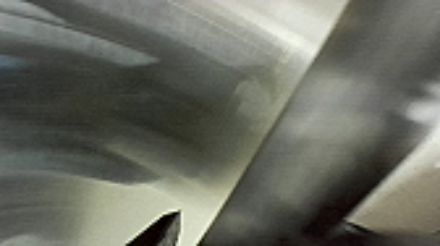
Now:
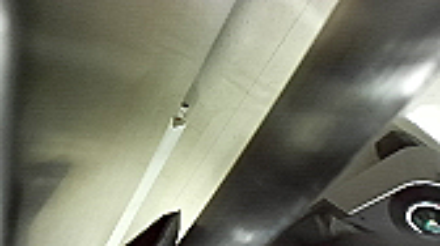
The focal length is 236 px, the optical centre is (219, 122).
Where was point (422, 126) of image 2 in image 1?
out of view
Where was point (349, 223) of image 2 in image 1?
out of view
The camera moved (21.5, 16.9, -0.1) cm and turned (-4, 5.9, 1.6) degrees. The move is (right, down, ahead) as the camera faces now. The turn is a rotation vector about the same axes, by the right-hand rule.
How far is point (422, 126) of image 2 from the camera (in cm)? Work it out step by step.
Match in image 1: out of view, so can't triangulate
Depth by eye ≈ 55.2 cm
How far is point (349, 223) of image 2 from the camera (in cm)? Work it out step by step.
Match in image 1: out of view, so can't triangulate
Depth by eye ≈ 41.2 cm
